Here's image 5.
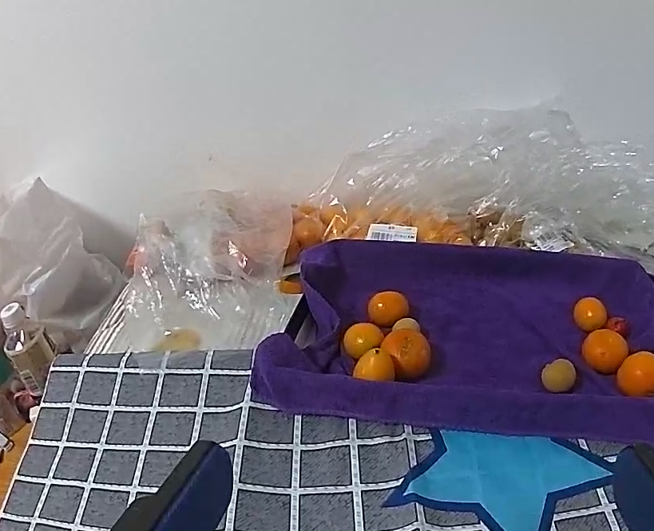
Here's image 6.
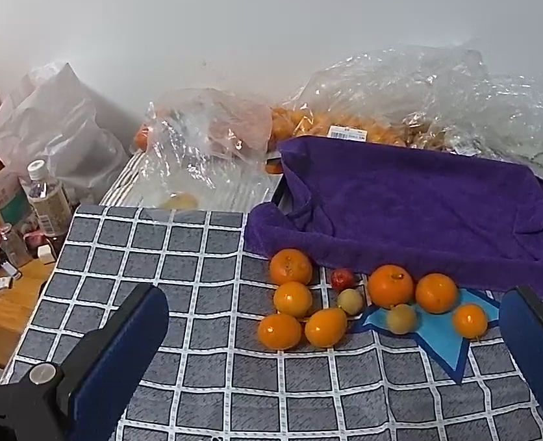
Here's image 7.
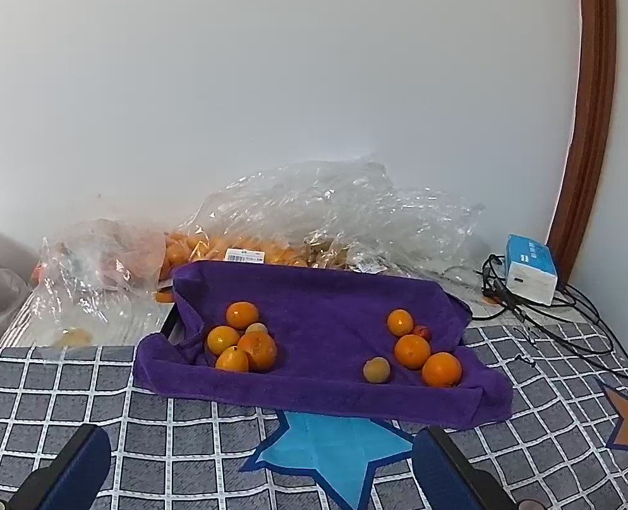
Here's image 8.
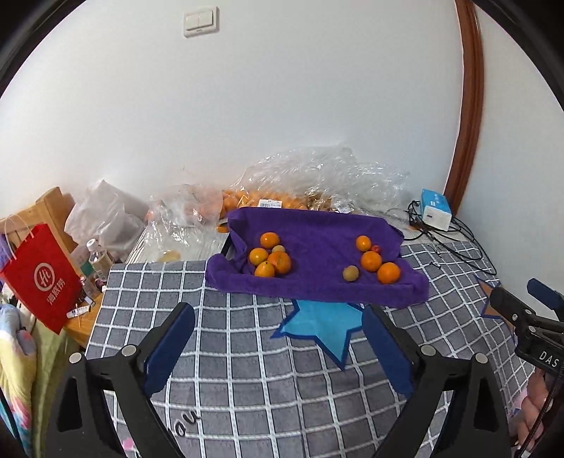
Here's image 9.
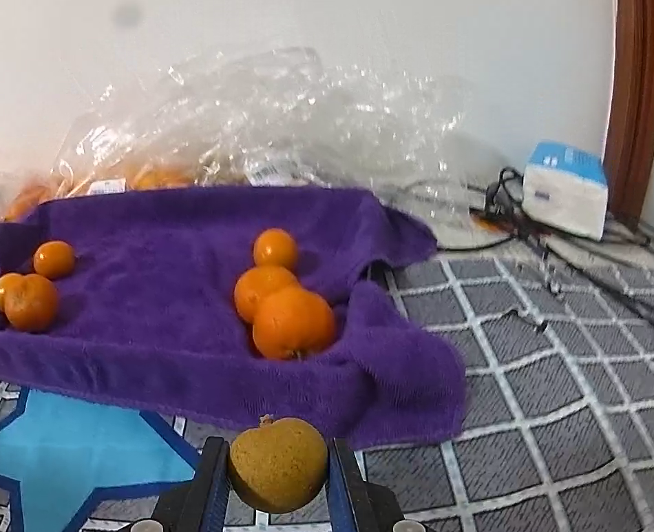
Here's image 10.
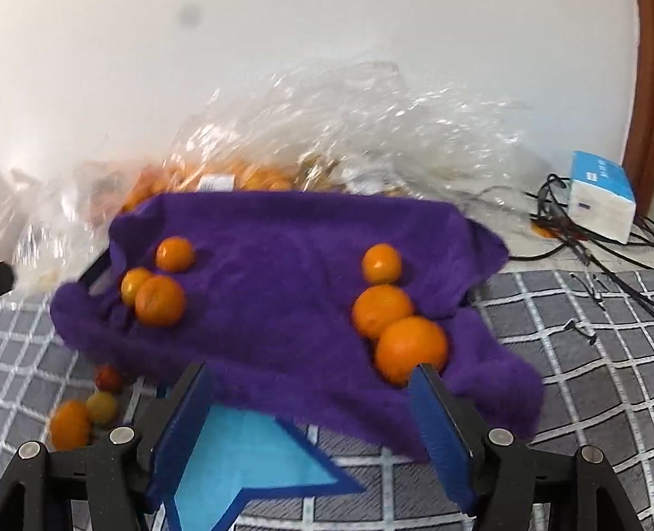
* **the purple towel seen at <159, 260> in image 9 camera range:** 0.314 m
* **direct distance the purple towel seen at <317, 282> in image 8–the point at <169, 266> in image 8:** 0.267 m
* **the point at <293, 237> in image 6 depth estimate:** 0.392 m
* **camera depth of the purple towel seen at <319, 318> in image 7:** 0.468 m
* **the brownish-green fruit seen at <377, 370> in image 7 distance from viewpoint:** 0.372 m
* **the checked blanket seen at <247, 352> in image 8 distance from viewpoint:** 0.264 m
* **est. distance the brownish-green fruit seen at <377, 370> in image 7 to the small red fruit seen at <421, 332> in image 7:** 0.093 m
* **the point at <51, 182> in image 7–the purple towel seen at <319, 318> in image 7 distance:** 0.496 m
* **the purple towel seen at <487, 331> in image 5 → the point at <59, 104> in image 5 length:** 0.659 m
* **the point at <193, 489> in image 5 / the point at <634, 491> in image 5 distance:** 0.095 m
